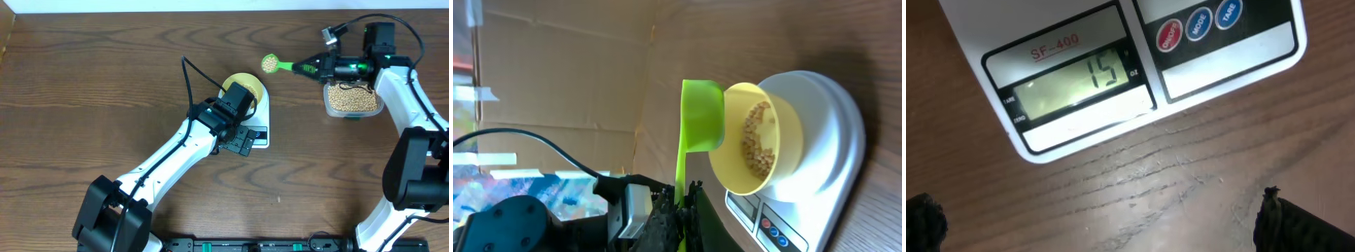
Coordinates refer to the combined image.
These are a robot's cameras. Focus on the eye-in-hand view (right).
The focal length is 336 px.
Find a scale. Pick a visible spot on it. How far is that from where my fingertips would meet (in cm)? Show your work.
Where the fingertips would meet: at (1099, 218), depth ≈ 9.5 cm
Scale: at (1098, 110), depth ≈ 16.2 cm
Ahead = object depth - fingertip depth = 16.2 - 9.5 = 6.7 cm
Right of the fingertips ≈ -0.1 cm
Down from the fingertips ≈ -2.9 cm
Total distance = √(ahead² + right² + down²) = √(6.7² + (-0.1)² + (-2.9)²) = 7.3 cm
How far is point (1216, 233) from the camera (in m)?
0.197
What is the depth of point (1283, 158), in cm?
18.8
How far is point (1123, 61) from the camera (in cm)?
15.6
